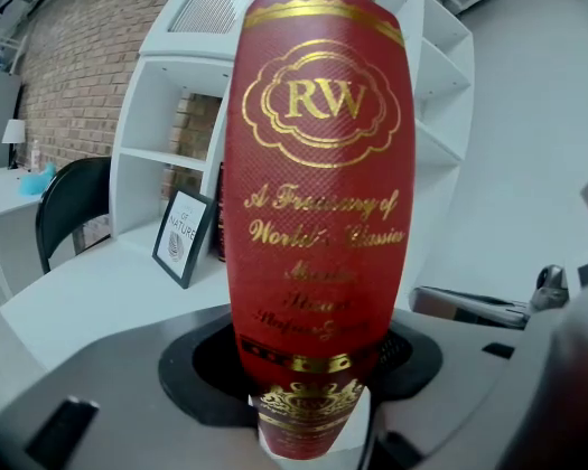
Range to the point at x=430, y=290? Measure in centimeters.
12.9
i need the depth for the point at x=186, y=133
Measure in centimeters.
54.4
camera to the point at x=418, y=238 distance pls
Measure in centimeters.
55.3
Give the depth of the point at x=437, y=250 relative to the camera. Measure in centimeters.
55.4
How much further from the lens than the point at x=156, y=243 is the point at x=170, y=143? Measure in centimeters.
16.9
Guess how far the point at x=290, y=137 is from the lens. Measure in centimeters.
4.1
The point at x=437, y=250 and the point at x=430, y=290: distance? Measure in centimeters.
61.4
